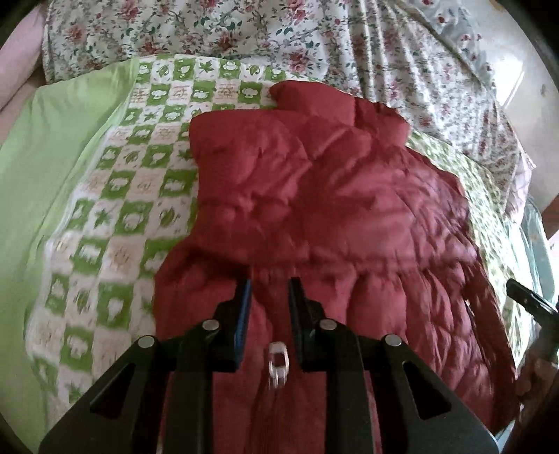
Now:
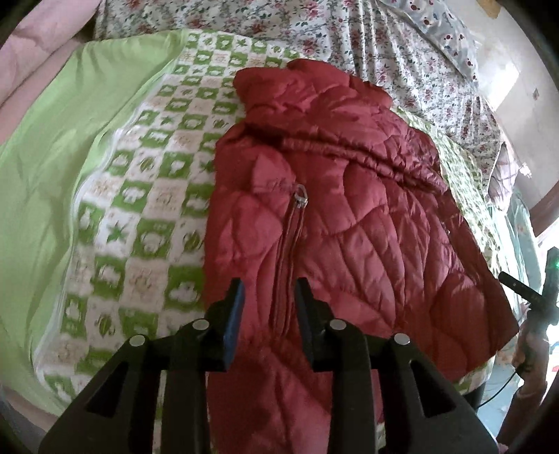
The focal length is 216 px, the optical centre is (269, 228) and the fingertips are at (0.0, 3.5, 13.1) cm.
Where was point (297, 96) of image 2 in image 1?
[275, 175]
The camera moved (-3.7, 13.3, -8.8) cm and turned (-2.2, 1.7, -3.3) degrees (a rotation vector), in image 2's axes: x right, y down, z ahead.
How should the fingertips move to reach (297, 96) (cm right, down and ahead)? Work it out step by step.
Same point in image 1: (275, 175)
Lens distortion: too large to triangulate
Estimated depth ≈ 25.5 cm
Right of the camera ≈ 3.9 cm
Down from the camera ≈ -18.1 cm
Offset = (right, down, depth) - fingertips = (3.9, -18.1, 25.5) - (0.0, 3.5, 13.1) = (3.9, -21.6, 12.4) cm
Between the fingers? no
